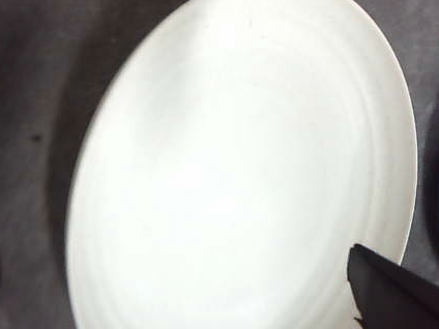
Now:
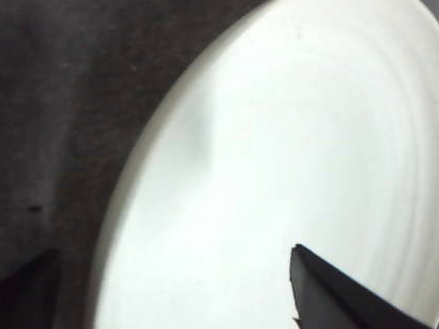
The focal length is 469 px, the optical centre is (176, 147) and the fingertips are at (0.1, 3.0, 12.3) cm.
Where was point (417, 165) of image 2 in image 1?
[371, 141]
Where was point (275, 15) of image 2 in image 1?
[223, 3]
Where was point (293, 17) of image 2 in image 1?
[242, 7]
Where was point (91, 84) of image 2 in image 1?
[81, 50]
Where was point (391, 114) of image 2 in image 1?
[343, 95]
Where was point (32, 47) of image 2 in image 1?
[38, 19]
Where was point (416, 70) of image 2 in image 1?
[360, 58]
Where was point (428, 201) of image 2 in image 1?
[383, 175]
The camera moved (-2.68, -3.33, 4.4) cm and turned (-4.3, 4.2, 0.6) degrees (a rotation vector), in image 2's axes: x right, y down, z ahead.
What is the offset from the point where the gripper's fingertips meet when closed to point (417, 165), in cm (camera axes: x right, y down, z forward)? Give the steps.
In image 1: (371, 141)
Lens distortion: small
Corrected for the turn = (371, 141) rotated by (4.3, -4.2, -0.6) degrees = (332, 105)
Parallax in x = 332 − 417 = -85 px
Pixels from centre = 332 − 176 = 156 px
Depth = (focal length × move right − pixels from centre × move ahead) / parallax = (469 × (-2.68) − 156 × 4.4) / (-85) = (-1256.92 − 686.4) / (-85) = -1943.32 / (-85) = 22.9 cm
Right of the camera = (x − centre x) × depth / focal length = (417 − 176) × 22.9 / 469 = 11.8 cm
Down from the camera = (y − centre y) × depth / focal length = (165 − 147) × 22.9 / 469 = 0.9 cm
From the fingertips = (right, down, depth) − fingertips = (11.8, 0.9, 22.9) − (0.1, 3.0, 12.3) = (11.7, -2.1, 10.6) cm
Between the fingers? no
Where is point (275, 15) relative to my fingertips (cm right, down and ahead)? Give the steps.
In image 1: (223, 3)
Lens distortion: small
Corrected for the turn = (223, 3) rotated by (4.3, -4.2, -0.6) degrees = (188, -36)
Parallax in x = 188 − 275 = -87 px
Pixels from centre = 188 − 176 = 12 px
Depth = (focal length × move right − pixels from centre × move ahead) / parallax = (469 × (-2.68) − 12 × 4.4) / (-87) = (-1256.92 − 52.8) / (-87) = -1309.72 / (-87) = 15.1 cm
Right of the camera = (x − centre x) × depth / focal length = (275 − 176) × 15.1 / 469 = 3.2 cm
Down from the camera = (y − centre y) × depth / focal length = (15 − 147) × 15.1 / 469 = -4.2 cm
From the fingertips = (right, down, depth) − fingertips = (3.2, -4.2, 15.1) − (0.1, 3.0, 12.3) = (3.1, -7.2, 2.8) cm
Between the fingers? no
